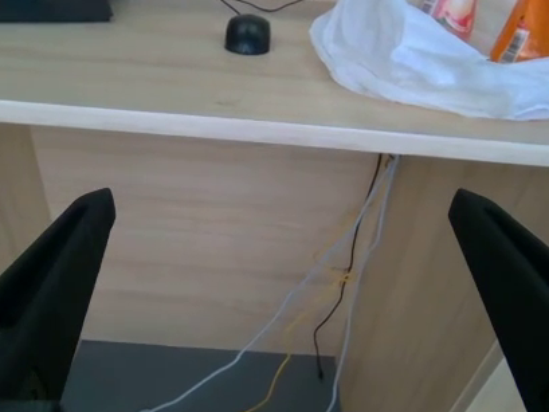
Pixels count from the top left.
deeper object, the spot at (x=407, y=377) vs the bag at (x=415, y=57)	The spot at (x=407, y=377)
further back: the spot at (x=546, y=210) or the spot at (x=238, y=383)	The spot at (x=238, y=383)
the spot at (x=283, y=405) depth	117cm
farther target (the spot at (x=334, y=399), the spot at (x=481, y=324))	The spot at (x=334, y=399)
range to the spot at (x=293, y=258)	108cm
